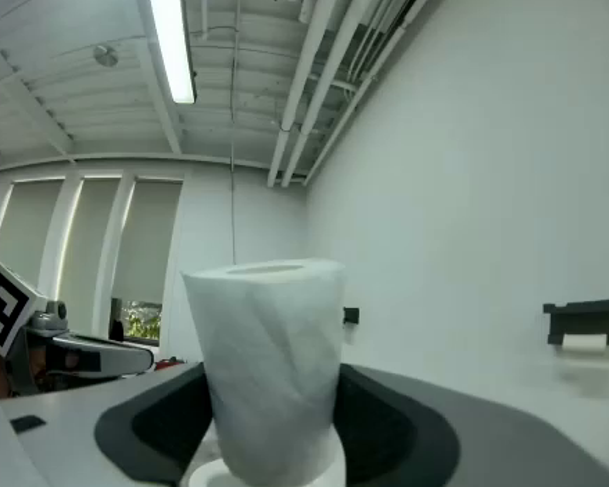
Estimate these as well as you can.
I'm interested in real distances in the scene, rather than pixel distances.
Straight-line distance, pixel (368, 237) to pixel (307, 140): 1.5 meters.
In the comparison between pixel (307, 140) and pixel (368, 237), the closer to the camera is pixel (368, 237).
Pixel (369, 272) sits 1.2 meters from the camera.
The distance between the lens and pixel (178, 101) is 1.4 meters.
